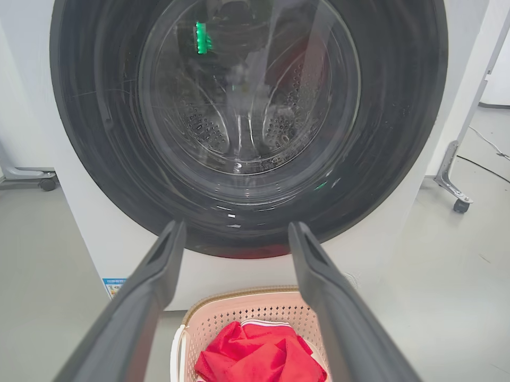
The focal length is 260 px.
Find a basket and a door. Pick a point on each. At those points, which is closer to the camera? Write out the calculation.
Basket: at (242, 294), depth ≈ 46.3 cm
Door: at (88, 133), depth ≈ 31.8 cm
Compare the depths: 31.8 < 46.3
Closer: door
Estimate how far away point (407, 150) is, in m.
0.332
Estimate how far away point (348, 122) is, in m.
0.370
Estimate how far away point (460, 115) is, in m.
0.916
